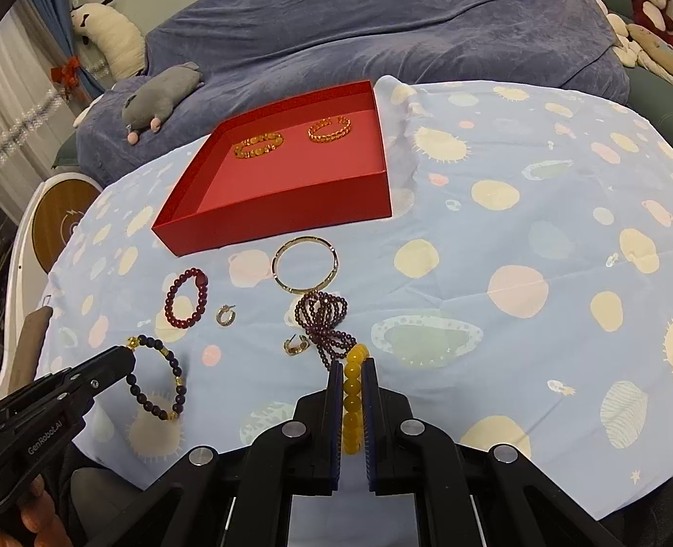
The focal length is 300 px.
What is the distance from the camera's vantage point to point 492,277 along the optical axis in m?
0.199

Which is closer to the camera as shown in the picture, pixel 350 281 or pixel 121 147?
pixel 350 281

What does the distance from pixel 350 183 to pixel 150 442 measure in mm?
274

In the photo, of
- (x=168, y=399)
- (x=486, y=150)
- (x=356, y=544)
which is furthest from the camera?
(x=486, y=150)

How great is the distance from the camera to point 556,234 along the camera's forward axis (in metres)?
0.203

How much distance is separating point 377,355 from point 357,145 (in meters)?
0.257

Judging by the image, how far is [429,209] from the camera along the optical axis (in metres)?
0.250

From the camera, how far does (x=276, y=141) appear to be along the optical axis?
1.287 ft

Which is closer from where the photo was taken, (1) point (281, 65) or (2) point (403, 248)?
(2) point (403, 248)

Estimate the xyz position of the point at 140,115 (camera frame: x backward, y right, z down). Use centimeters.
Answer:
(-87.9, -77.8, -63.9)

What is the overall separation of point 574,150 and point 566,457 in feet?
1.105

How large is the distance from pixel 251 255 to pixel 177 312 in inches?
3.67

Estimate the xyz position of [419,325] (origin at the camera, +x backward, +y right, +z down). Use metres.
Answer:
(-0.194, 0.056, 0.035)

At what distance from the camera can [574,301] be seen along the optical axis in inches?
6.63

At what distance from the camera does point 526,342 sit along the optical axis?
165 mm

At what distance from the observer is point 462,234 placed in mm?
228

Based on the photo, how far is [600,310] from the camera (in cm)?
15.7
